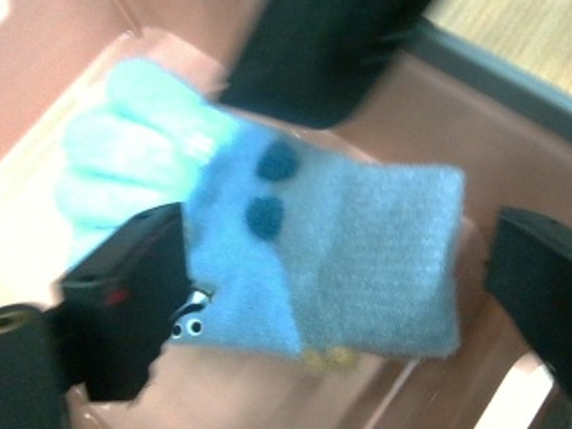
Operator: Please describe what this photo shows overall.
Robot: A blue fabric item that looks like a knit glove or puppet, with a paler turquoise end, dark blue pom-poms and googly eyes, lies in a reddish-brown container. Dark, blurry gripper parts reach in from the edges of the view. A wooden-looking surface shows in the top right corner.
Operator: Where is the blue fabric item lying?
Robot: It is lying in a reddish-brown container.
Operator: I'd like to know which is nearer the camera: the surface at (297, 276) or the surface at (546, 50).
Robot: the surface at (297, 276)
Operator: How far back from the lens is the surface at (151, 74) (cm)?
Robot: 13.0 cm
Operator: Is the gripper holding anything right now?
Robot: It doesn't appear to be.
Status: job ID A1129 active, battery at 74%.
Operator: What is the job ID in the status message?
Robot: A1129
